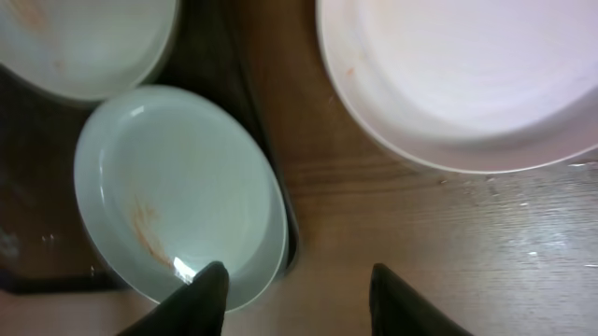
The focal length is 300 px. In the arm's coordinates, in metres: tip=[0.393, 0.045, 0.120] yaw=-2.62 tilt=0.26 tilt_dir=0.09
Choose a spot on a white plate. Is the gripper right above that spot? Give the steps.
White plate: at (458, 75)
Spot straight below the gripper: (341, 160)
Gap right in the picture ≈ 0.065 m
Gap up in the picture ≈ 0.059 m
Picture right, in the arm's axes = (cos(yaw), sin(yaw)) = (cos(-2.62), sin(-2.62)) = (-0.867, -0.498)
Picture up, in the arm's axes = (-sin(yaw), cos(yaw)) = (0.498, -0.867)
Move = gap right × picture right + gap up × picture up = 0.065 × (-0.867, -0.498) + 0.059 × (0.498, -0.867) = (-0.027, -0.084) m
Target = tip + move = (0.393, 0.045) + (-0.027, -0.084) = (0.366, -0.039) m
Length of the move = √((-0.027)² + (-0.084)²) = 0.088 m
Lined up (within 0.02 m)? 0.088 ≥ 0.02, so no
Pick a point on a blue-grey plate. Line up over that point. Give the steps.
Blue-grey plate: at (178, 191)
Spot straight below the gripper: (341, 160)
Gap right in the picture ≈ -0.135 m
Gap up in the picture ≈ -0.038 m
Picture right, in the arm's axes = (cos(yaw), sin(yaw)) = (cos(-2.62), sin(-2.62)) = (-0.867, -0.498)
Picture up, in the arm's axes = (-sin(yaw), cos(yaw)) = (0.498, -0.867)
Move = gap right × picture right + gap up × picture up = -0.135 × (-0.867, -0.498) + (-0.038) × (0.498, -0.867) = (0.098, 0.100) m
Target = tip + move = (0.393, 0.045) + (0.098, 0.100) = (0.491, 0.145) m
Length of the move = √(0.098² + 0.100²) = 0.140 m
Lined up to begin with (within 0.02 m)? 0.140 ≥ 0.02, so no
